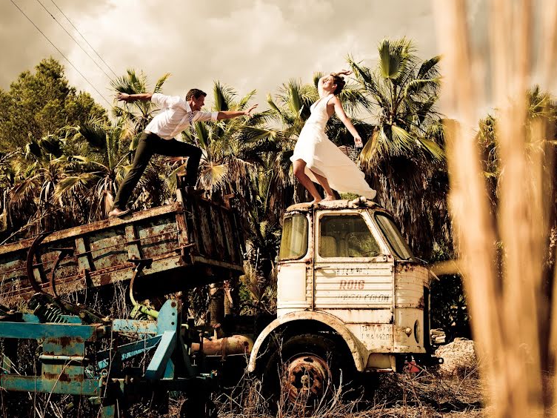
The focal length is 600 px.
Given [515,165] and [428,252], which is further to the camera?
[428,252]

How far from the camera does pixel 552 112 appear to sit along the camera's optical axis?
84 centimetres

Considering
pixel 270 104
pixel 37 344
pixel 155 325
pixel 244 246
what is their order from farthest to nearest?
pixel 270 104 > pixel 244 246 > pixel 37 344 > pixel 155 325

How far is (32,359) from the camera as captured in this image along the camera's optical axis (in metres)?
5.70

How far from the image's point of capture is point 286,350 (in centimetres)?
657

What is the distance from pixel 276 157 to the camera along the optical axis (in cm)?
1696

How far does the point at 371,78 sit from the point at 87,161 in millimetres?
8953

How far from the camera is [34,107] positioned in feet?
109

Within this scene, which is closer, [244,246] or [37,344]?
[37,344]

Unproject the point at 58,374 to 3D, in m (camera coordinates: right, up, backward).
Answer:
(-1.45, -1.09, -3.89)

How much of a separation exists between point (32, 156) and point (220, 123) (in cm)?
880

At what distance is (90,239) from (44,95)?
29.9 metres

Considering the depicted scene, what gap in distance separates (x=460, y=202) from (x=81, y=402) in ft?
13.6

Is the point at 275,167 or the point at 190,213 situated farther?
the point at 275,167

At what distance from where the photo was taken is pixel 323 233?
276 inches

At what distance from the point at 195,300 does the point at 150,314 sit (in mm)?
6310

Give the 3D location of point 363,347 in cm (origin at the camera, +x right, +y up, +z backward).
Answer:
(91, -150, -646)

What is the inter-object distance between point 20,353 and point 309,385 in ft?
9.68

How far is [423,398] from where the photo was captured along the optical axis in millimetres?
7708

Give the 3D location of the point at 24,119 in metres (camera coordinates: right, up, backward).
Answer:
(-14.16, 4.97, -32.74)

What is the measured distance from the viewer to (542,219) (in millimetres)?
522

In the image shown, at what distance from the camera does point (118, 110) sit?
2120cm

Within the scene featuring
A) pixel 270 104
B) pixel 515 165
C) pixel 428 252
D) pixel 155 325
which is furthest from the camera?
pixel 270 104
